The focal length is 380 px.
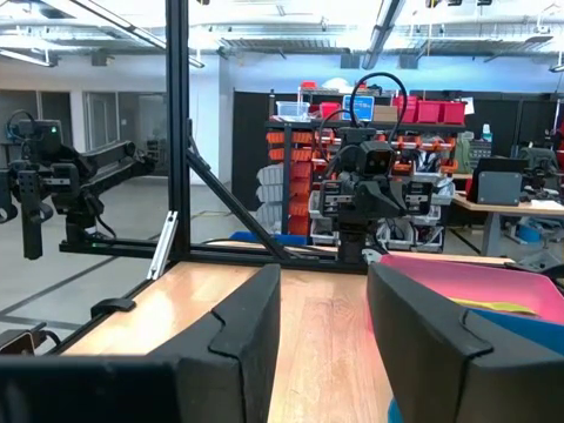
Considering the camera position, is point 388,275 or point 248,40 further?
point 248,40

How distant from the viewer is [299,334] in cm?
52.0

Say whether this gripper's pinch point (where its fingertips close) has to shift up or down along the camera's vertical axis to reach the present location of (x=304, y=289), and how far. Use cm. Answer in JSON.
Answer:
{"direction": "down", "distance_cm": 11.8}

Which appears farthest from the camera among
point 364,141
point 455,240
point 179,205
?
point 455,240

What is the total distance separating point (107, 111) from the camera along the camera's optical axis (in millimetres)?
4982

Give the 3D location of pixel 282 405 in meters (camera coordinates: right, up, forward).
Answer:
(0.001, -0.195, 0.381)

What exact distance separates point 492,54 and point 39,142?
5.206 m

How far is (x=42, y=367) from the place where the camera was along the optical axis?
0.035 m

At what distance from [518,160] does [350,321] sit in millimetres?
1984

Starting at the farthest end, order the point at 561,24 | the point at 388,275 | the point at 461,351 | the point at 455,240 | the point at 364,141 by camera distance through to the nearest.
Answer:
the point at 561,24, the point at 455,240, the point at 364,141, the point at 388,275, the point at 461,351

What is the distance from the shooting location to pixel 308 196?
258.1 centimetres

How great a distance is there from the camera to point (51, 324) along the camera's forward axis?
2016 millimetres

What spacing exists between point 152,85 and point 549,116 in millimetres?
4818

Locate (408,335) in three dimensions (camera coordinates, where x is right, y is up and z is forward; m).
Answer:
(0.026, -0.026, 0.078)

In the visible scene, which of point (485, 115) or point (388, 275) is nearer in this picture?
point (388, 275)

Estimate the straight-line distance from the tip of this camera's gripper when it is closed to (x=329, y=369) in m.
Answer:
0.376

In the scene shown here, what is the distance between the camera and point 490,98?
173.82 inches

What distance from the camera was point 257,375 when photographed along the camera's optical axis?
0.070 meters

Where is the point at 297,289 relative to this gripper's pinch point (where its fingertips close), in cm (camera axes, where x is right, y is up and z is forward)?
(1.6, -11.8, 56.1)

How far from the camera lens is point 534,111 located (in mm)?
4308

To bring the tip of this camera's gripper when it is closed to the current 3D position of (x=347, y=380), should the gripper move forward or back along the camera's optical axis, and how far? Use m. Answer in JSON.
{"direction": "forward", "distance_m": 0.316}

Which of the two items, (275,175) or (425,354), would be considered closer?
(425,354)

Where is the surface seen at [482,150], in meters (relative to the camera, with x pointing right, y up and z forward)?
(1.973, 0.596, 3.726)

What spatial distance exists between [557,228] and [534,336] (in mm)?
3638

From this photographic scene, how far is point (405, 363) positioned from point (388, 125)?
7.376ft

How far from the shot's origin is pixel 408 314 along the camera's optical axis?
0.255ft

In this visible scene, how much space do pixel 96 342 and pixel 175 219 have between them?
32.1cm
